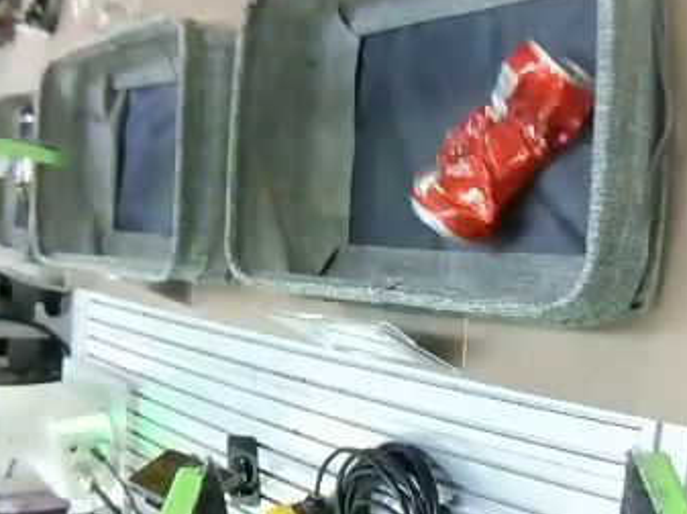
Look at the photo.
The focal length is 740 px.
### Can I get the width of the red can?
roughly 0.051 m

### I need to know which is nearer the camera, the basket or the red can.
the basket

